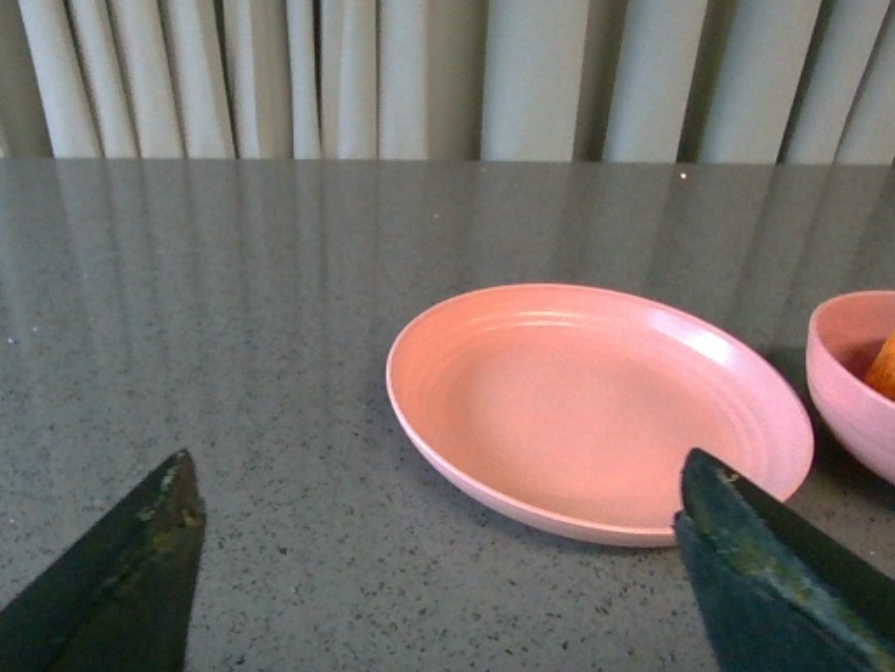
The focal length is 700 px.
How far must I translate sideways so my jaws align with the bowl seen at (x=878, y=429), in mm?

202 mm right.

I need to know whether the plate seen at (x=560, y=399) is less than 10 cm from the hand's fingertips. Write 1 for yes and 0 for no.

0

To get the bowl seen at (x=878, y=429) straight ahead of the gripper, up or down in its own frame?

Down.

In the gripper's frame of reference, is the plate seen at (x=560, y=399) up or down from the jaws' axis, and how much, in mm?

152 mm down.

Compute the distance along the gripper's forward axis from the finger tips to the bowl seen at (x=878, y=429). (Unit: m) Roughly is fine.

Roughly 0.14 m.

